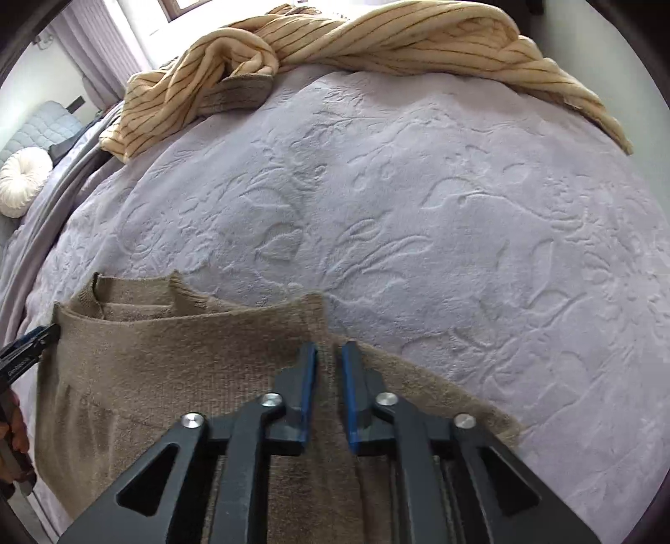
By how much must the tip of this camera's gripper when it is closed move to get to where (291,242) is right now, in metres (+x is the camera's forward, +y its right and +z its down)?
(0.017, -0.023, -0.061)

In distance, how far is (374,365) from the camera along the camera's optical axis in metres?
0.109

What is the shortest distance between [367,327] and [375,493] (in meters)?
0.080

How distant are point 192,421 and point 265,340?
0.059m

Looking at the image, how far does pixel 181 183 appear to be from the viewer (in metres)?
0.200

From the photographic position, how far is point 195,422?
0.062 meters

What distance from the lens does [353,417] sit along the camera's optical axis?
7.1 centimetres

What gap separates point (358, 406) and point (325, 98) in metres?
0.266

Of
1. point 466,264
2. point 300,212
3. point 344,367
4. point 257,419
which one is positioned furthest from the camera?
point 300,212

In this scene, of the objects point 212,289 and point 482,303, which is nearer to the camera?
point 482,303

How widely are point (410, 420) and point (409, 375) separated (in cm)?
4.0

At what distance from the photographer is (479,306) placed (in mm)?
113

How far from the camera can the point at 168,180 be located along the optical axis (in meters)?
0.207

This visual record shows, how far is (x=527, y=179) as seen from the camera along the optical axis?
13.5 cm

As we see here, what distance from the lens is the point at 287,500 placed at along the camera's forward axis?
84mm

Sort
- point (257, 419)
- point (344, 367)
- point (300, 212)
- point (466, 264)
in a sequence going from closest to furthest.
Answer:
point (257, 419) < point (344, 367) < point (466, 264) < point (300, 212)

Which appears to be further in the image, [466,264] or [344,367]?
[466,264]

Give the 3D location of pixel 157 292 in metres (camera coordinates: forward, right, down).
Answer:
(0.146, -0.116, 0.005)

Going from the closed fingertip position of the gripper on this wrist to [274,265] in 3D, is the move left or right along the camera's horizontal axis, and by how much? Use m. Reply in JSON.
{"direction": "left", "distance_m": 0.032}

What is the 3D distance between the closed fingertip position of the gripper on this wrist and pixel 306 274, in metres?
0.045

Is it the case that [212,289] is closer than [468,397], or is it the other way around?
[468,397]

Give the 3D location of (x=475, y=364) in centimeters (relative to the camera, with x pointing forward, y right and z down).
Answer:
(10.3, 6.9, 3.7)

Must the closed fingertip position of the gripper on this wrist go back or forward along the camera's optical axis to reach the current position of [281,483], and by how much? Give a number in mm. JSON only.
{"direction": "back", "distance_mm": 41}

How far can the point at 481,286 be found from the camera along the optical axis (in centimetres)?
11.6

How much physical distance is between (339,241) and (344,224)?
12 millimetres

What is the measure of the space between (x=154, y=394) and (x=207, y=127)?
0.933 feet

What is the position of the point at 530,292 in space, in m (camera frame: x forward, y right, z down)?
(0.107, 0.108, 0.004)
